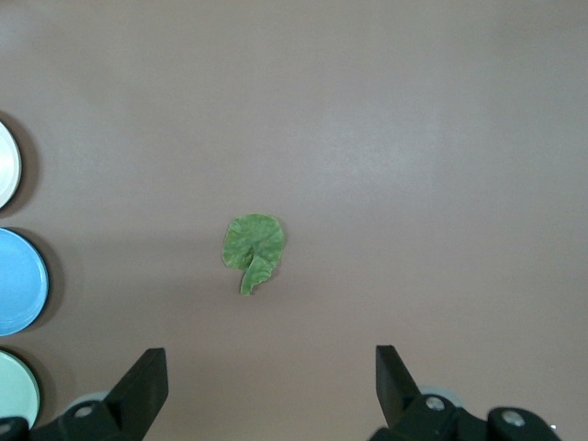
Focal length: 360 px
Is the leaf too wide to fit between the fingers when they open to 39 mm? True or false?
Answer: true
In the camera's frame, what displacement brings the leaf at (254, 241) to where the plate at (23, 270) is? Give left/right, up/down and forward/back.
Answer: left: 422 mm / down: 55 mm / forward: 13 mm
